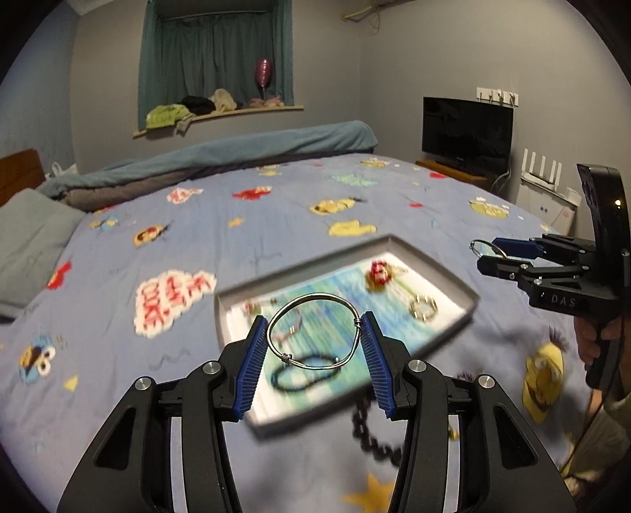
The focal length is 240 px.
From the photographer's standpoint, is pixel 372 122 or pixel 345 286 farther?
pixel 372 122

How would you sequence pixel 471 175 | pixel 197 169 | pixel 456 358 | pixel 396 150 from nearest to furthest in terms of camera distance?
pixel 456 358 < pixel 197 169 < pixel 471 175 < pixel 396 150

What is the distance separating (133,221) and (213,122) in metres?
1.638

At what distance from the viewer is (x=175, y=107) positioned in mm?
1522

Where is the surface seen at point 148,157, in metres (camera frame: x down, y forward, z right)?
(-0.908, 1.620, -1.470)

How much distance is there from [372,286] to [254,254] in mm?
220

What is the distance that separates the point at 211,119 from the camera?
1.747 m

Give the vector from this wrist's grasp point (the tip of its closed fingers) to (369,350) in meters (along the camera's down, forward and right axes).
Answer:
(0.004, -0.031, 0.024)

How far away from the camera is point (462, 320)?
0.247 metres

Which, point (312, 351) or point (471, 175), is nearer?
point (312, 351)

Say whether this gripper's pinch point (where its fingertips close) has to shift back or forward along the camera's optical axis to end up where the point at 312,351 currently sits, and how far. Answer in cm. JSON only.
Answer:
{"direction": "forward", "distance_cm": 12.7}

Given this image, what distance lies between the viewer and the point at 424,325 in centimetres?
27.2

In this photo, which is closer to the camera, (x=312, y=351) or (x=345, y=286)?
(x=312, y=351)

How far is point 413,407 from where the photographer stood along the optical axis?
0.060 metres

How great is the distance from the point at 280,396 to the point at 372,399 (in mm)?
89

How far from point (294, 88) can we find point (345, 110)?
2.006 ft

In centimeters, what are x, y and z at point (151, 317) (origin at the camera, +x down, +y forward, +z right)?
(8.4, 29.5, -24.5)

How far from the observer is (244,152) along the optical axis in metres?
1.024

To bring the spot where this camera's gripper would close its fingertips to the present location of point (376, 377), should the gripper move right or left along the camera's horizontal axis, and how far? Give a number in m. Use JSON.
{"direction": "right", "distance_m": 0.024}

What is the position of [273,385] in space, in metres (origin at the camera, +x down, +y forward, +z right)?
(0.127, 0.222, -0.043)

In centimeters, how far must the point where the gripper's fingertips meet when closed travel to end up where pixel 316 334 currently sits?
15.7

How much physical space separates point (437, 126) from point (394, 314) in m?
1.673

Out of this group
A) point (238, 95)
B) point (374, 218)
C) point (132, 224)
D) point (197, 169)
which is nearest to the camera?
point (374, 218)

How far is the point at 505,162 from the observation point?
1022 millimetres

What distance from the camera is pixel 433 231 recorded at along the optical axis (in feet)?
1.544

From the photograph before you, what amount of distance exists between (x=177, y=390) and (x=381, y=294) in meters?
0.297

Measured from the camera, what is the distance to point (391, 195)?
2.168 feet
